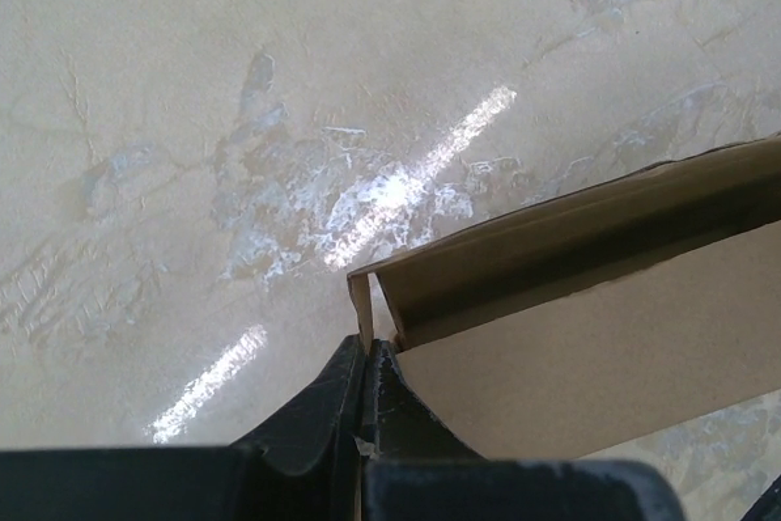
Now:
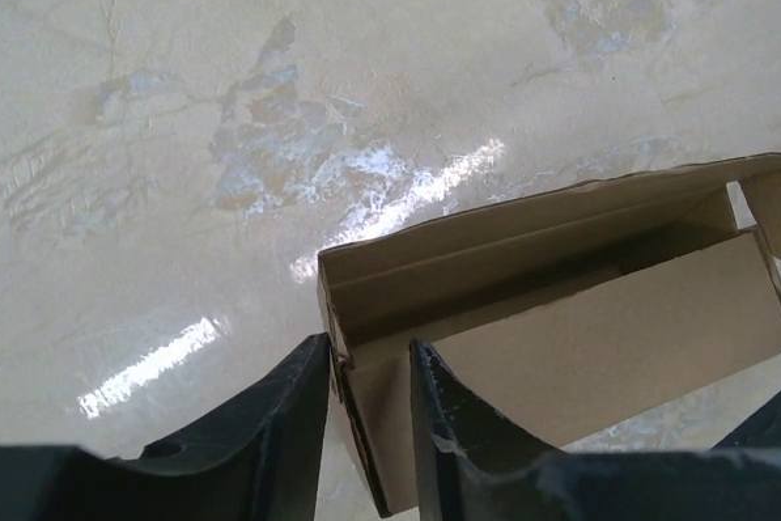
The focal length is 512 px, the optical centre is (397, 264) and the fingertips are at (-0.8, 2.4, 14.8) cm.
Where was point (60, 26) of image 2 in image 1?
[27, 121]
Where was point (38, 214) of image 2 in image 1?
[54, 325]
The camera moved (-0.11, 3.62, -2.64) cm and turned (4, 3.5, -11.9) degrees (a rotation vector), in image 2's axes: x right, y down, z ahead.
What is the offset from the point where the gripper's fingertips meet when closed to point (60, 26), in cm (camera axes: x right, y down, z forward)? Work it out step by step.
In image 1: (27, 121)
Lens distortion: small
Without the rotation = (27, 121) rotated by (-4, -3.5, 11.9) degrees = (22, 76)
Parallax in y = 76 − 26 = 50 px
Pixels from centre = 76 − 264 = -188 px
Depth = (focal length × move down − pixels from centre × move ahead) ÷ parallax = (512 × 3.62 − (-188) × (-2.64)) ÷ 50 = (1853.44 − 496.32) ÷ 50 = 1357.12 ÷ 50 = 27.1 cm
Right of the camera ≈ -18.1 cm
Down from the camera ≈ -12.7 cm
From the fingertips = (right, down, depth) − fingertips = (-18.1, -12.7, 27.1) − (-0.8, 2.4, 14.8) = (-17.3, -15.1, 12.3) cm
Would the fingertips close on that exact spot? no
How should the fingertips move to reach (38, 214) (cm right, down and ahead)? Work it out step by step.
In image 1: (54, 325)
Lens distortion: small
Without the rotation = (54, 325) rotated by (-4, -3.5, 11.9) degrees = (-5, 285)
Parallax in y = 285 − 214 = 71 px
Pixels from centre = 285 − 264 = 21 px
Depth = (focal length × move down − pixels from centre × move ahead) ÷ parallax = (512 × 3.62 − 21 × (-2.64)) ÷ 71 = (1853.44 − (-55.44)) ÷ 71 = 1908.88 ÷ 71 = 26.9 cm
Right of the camera ≈ -19.1 cm
Down from the camera ≈ -2.7 cm
From the fingertips = (right, down, depth) − fingertips = (-19.1, -2.7, 26.9) − (-0.8, 2.4, 14.8) = (-18.3, -5.1, 12.1) cm
Would the fingertips close on that exact spot? no
